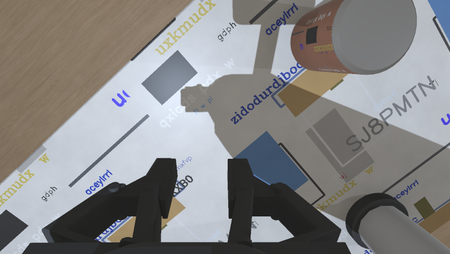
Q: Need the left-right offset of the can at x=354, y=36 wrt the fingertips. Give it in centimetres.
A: 12.0cm right
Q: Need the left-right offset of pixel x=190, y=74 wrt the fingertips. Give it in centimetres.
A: 2.9cm left
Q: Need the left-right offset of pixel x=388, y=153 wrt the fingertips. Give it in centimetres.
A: 25.4cm right
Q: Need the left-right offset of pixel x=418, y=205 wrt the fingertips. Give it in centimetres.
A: 32.2cm right
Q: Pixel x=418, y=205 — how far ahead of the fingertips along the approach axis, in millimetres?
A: ~166mm
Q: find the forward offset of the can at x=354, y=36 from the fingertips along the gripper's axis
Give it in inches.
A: ~4.1in
